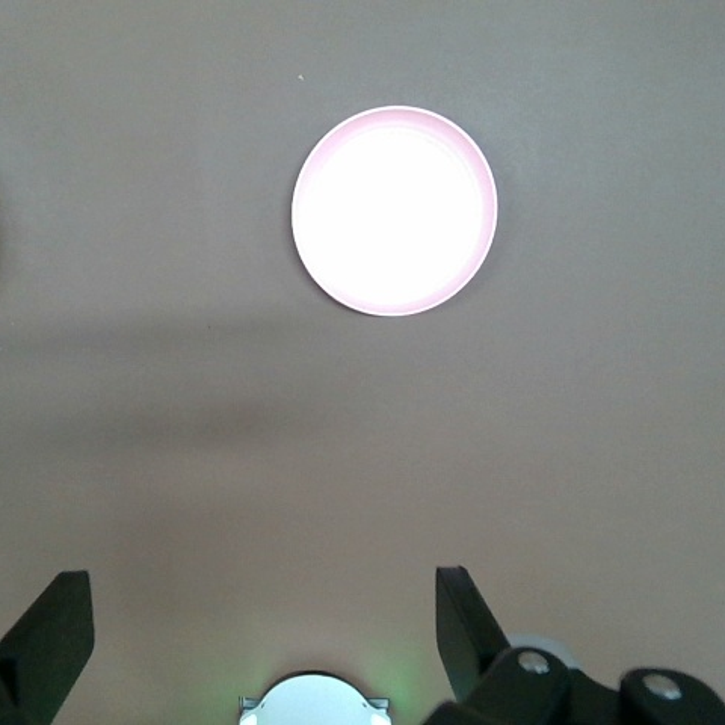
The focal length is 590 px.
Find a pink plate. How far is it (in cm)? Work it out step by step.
Pixel: (396, 212)
Edge pixels: (319, 286), (468, 136)
Size in pixels = sqrt((468 - 319)^2 + (286 - 136)^2) = 211 px
True size: about 19.9 cm
Distance from the camera = focal length * true size / size in pixels = 590 * 19.9 / 211 = 55.6 cm
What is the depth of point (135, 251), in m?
0.604
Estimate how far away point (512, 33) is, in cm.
54.2
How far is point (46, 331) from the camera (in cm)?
62.7
